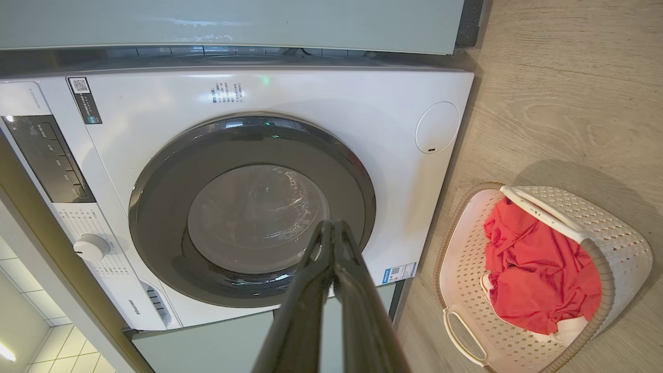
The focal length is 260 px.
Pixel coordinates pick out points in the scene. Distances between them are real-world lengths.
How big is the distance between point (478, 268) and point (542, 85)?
35.9 centimetres

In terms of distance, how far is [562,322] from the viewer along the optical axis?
36.1cm

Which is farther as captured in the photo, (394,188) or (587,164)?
(394,188)

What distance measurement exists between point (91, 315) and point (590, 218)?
91.1 cm

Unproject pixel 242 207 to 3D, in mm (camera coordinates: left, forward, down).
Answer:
(187, 554, 50)

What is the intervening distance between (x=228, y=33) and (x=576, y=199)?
22.97 inches

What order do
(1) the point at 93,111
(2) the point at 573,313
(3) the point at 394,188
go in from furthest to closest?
(3) the point at 394,188, (1) the point at 93,111, (2) the point at 573,313

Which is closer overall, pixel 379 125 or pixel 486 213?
pixel 486 213

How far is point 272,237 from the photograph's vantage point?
0.620m

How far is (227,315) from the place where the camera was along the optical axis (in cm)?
67.3

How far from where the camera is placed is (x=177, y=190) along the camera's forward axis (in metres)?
0.459

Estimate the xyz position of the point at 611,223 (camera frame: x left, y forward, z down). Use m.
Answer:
(-0.367, 0.310, 0.050)

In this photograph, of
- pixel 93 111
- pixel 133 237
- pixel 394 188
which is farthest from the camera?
pixel 394 188

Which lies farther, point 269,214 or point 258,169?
point 269,214

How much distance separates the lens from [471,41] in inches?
20.42

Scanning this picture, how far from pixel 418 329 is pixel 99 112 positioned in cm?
104.0

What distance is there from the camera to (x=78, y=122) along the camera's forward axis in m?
0.388

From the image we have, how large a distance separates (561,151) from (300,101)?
0.445 metres

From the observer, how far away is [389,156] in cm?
56.1

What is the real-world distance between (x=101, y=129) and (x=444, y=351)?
38.93 inches

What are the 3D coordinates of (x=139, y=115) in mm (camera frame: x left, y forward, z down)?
(305, 406, -111)

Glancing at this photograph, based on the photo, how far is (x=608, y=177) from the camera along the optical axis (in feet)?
1.128

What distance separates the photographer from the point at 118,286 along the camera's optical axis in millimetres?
546
